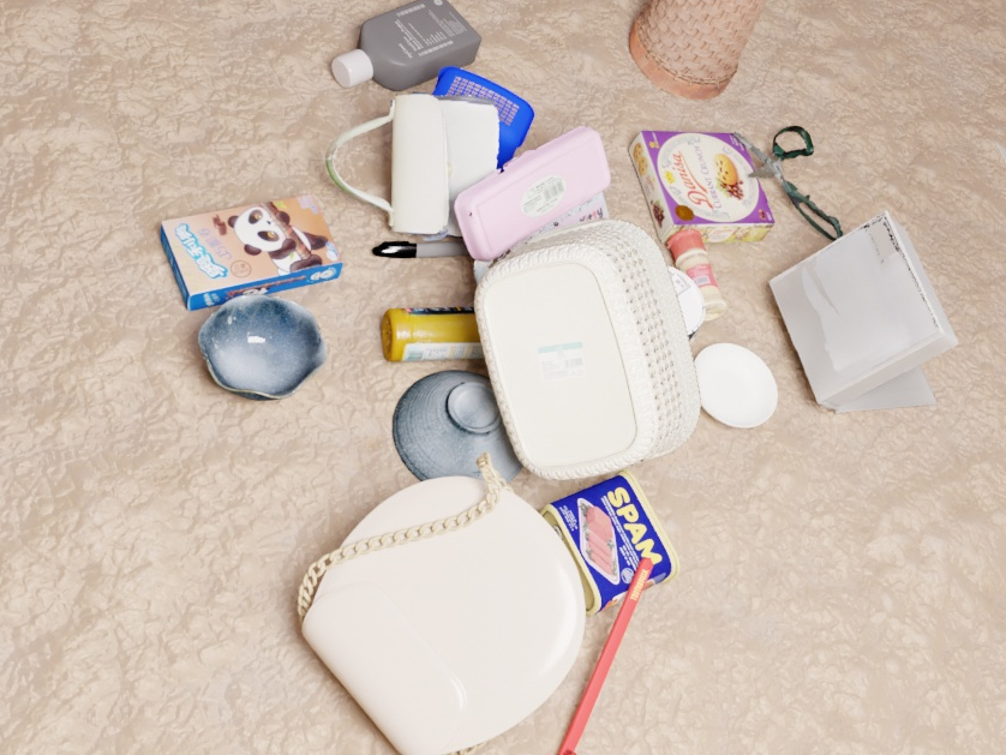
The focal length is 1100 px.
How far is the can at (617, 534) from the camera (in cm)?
104.8
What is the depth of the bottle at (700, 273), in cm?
127.4
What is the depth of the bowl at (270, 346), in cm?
101.5
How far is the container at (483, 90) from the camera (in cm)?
123.2
